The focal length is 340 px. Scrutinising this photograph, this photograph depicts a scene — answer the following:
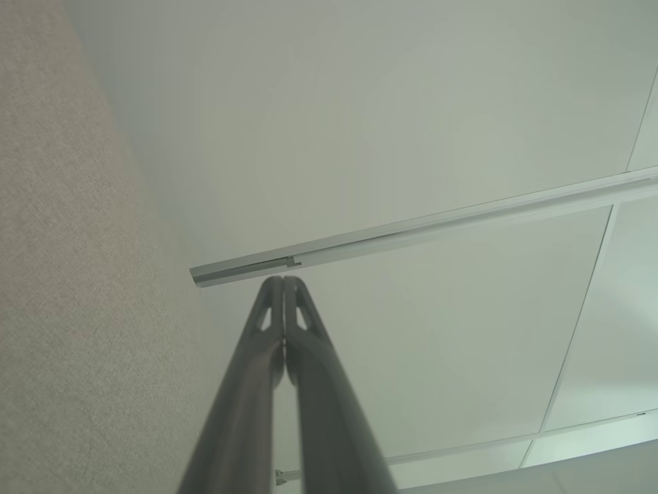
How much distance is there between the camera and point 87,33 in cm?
46.9

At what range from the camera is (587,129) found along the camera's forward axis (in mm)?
707

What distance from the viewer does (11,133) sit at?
6.98 inches

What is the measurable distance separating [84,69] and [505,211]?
791 millimetres

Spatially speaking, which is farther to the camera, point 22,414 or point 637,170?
point 637,170

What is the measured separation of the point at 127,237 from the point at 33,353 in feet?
0.47

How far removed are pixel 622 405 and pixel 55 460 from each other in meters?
1.69

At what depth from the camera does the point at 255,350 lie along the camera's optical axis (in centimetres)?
7.4

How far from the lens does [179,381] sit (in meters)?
0.31

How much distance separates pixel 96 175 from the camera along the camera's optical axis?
0.26 metres

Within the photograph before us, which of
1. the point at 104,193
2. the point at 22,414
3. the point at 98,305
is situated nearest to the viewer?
the point at 22,414

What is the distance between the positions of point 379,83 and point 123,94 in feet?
1.42

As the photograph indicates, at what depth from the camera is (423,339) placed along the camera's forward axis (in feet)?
3.20

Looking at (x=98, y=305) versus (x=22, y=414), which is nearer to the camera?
(x=22, y=414)

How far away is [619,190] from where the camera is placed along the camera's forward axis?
78.7 centimetres

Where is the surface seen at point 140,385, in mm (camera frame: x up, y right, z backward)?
(-109, -148, -243)

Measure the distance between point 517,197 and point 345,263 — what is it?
1.284ft

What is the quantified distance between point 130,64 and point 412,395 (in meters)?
1.14

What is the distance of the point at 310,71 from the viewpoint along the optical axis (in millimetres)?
572

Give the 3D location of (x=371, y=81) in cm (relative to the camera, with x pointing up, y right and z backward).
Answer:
(28.4, 7.1, -59.9)

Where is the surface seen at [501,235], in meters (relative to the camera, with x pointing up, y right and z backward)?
(0.025, 0.395, -0.825)

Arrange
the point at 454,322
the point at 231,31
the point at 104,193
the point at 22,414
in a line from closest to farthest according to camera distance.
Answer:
the point at 22,414 < the point at 104,193 < the point at 231,31 < the point at 454,322

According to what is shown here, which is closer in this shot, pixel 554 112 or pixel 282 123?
pixel 282 123
